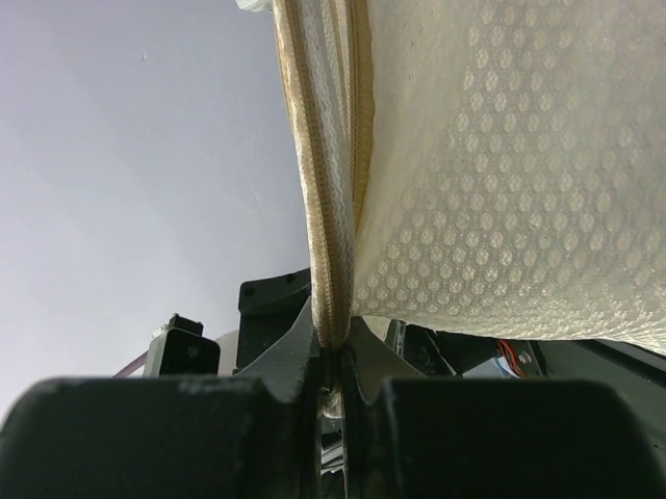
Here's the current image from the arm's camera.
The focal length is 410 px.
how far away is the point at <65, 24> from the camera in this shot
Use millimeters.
668 mm
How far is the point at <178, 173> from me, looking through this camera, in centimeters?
72 cm
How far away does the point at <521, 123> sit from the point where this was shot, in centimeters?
15 cm
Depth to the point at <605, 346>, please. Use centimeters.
31 cm
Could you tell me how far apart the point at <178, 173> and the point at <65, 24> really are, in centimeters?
30 cm
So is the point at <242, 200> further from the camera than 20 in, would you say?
yes
